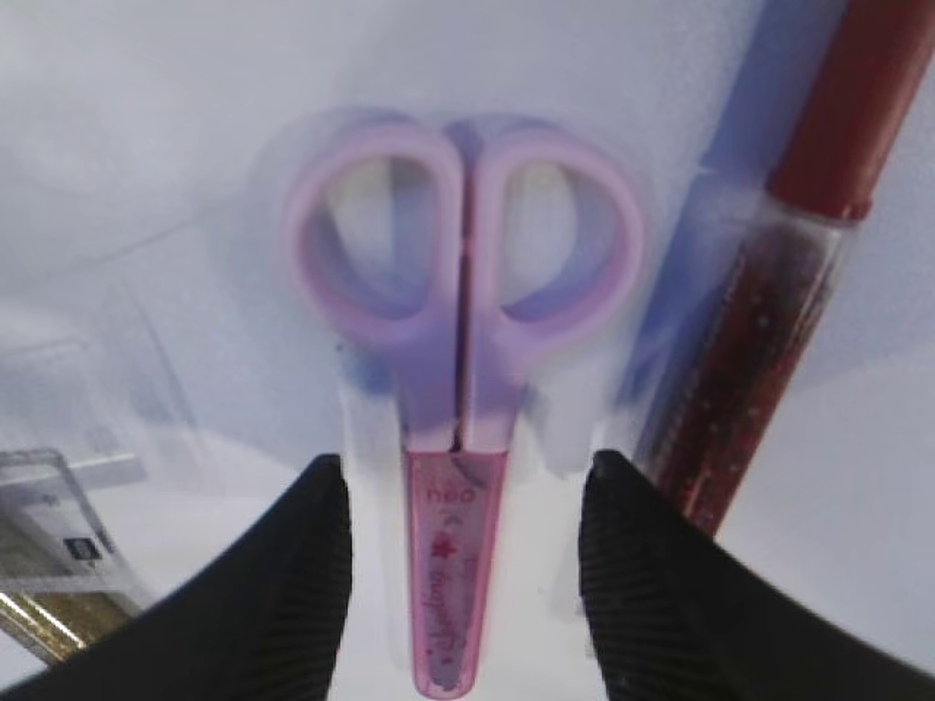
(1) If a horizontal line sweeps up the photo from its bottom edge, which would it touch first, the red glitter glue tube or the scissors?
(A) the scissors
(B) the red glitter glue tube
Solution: A
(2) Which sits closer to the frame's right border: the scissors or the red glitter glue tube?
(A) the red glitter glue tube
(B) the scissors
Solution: A
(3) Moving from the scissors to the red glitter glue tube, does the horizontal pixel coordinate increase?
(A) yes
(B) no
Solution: A
